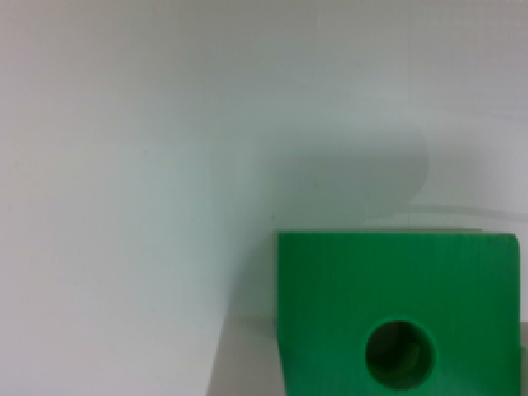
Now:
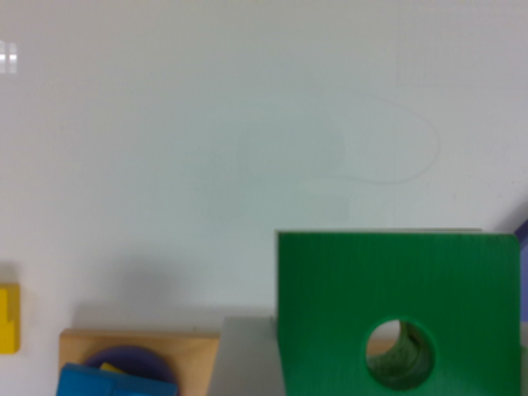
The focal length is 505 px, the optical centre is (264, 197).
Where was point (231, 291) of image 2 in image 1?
out of view
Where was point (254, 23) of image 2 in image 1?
out of view
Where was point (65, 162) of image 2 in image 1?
out of view
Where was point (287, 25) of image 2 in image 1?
out of view
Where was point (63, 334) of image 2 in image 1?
out of view
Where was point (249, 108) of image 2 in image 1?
[269, 59]
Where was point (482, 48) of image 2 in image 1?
out of view
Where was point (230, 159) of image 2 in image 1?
[222, 182]
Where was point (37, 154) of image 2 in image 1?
out of view
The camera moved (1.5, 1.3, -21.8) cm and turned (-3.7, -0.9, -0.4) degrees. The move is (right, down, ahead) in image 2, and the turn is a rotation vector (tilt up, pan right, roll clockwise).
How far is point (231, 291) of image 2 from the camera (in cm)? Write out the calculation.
In image 1: out of view, so can't triangulate
Depth ≈ 37.7 cm
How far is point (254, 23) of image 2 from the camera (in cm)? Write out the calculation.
In image 1: out of view, so can't triangulate
Depth ≈ 36.6 cm
